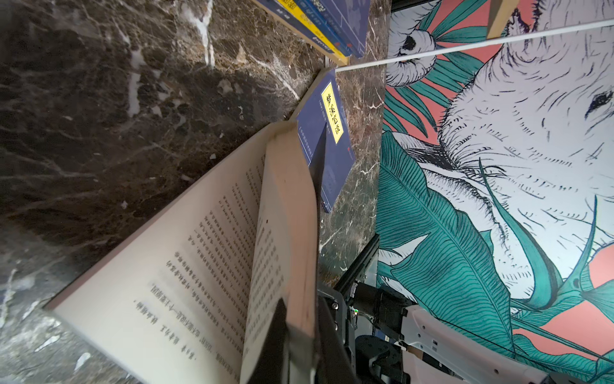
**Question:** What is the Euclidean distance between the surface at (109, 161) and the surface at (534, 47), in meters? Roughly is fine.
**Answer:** 0.88 m

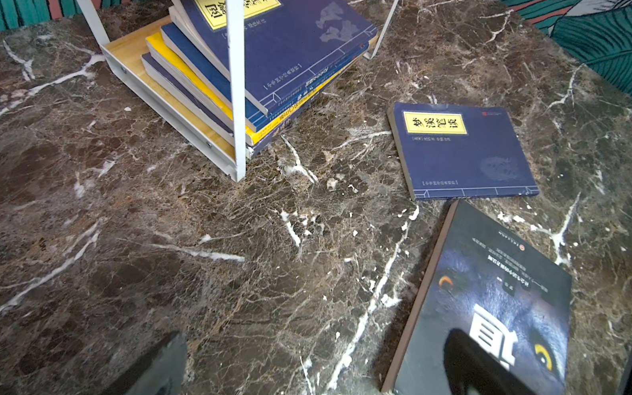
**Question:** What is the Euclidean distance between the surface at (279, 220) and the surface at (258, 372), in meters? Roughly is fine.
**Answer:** 0.13 m

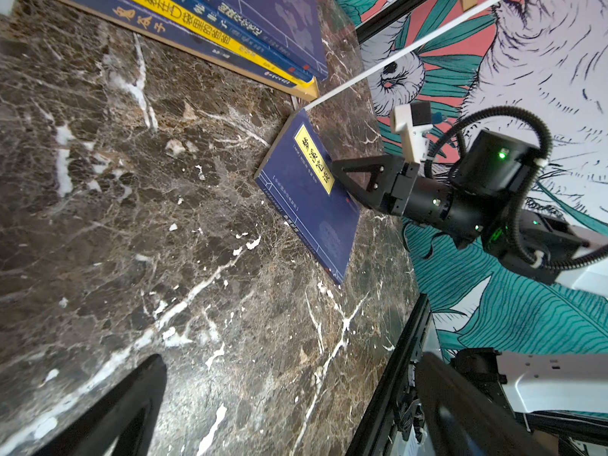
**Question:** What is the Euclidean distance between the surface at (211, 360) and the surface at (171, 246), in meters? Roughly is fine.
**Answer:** 0.08 m

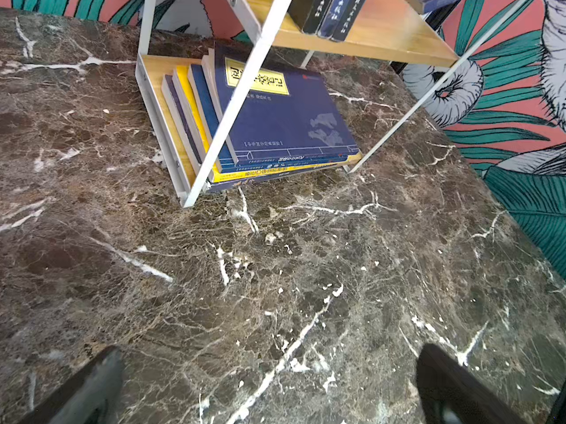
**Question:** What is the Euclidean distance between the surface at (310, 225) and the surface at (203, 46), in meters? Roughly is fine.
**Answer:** 0.34 m

